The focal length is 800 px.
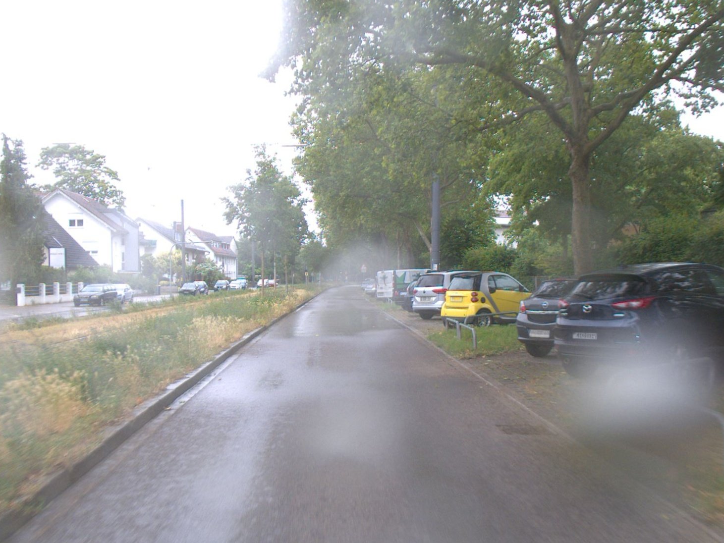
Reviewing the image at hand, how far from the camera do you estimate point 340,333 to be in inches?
837

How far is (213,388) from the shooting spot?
10.8 metres

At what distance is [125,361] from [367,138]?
3627cm

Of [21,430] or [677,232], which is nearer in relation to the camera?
[21,430]

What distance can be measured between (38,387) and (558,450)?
4.75 m

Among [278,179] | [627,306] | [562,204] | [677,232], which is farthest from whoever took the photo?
[278,179]

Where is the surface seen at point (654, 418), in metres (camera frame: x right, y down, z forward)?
(2.92, 1.40, 8.04)

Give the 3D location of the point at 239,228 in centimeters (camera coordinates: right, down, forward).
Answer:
(-516, -174, 3344)

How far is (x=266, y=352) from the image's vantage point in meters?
15.9

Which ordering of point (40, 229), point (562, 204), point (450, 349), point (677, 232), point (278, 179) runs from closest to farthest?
point (450, 349) < point (677, 232) < point (562, 204) < point (278, 179) < point (40, 229)

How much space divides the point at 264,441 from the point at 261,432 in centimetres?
69

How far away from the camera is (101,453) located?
6.52 meters

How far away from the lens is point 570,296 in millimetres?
10911

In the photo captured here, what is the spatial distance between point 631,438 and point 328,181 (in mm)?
41668

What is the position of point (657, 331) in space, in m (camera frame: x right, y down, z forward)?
(3.73, 0.72, 10.19)

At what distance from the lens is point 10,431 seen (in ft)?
20.1

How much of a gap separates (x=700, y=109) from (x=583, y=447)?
17503mm

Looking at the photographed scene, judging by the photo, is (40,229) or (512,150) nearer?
(512,150)

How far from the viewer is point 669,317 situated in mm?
10210

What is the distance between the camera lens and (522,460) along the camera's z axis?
6830 millimetres

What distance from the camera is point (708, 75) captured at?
15150 millimetres

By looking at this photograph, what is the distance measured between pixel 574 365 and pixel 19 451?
787cm
